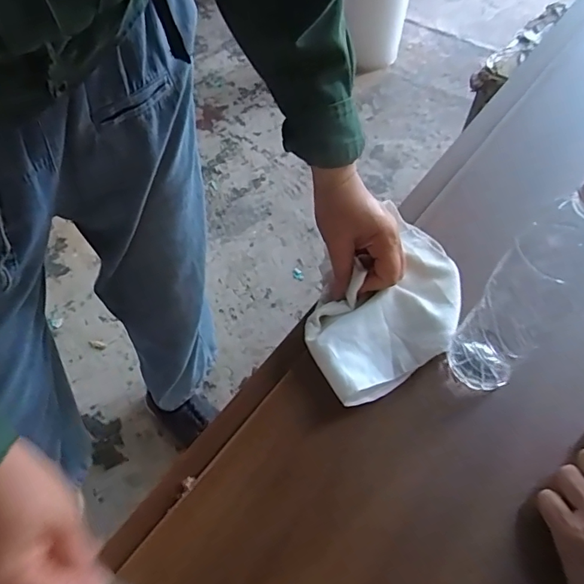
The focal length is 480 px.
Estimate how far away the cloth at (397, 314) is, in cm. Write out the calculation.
Edges: (436, 241), (337, 397)
Actual size ≈ 18.0 cm
Size in pixels = √((436 - 337)² + (397 - 241)²) = 185 px
Depth = focal length × actual size / size in pixels = 480 × 18.0 / 185 = 46.7 cm
